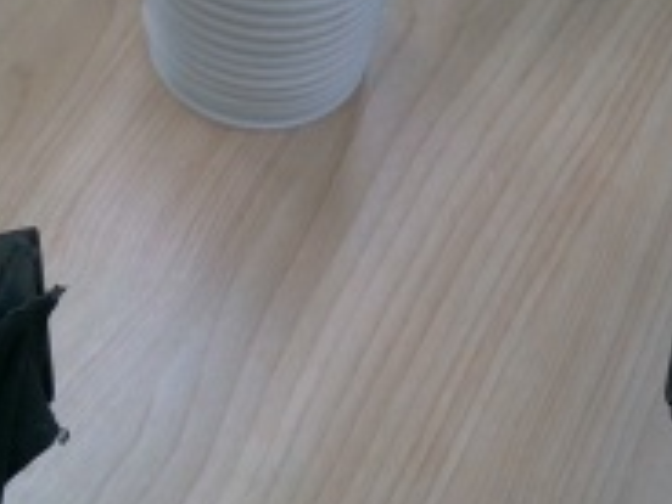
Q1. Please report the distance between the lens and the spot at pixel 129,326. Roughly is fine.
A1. Roughly 21 cm

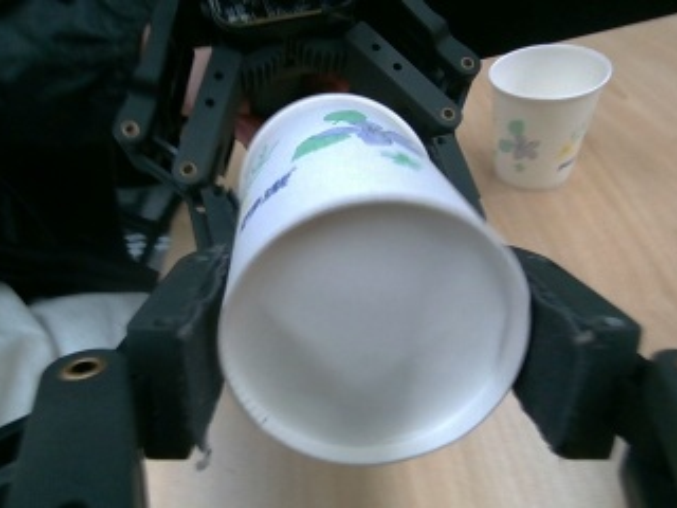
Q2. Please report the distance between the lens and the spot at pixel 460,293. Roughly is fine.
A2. Roughly 8 cm

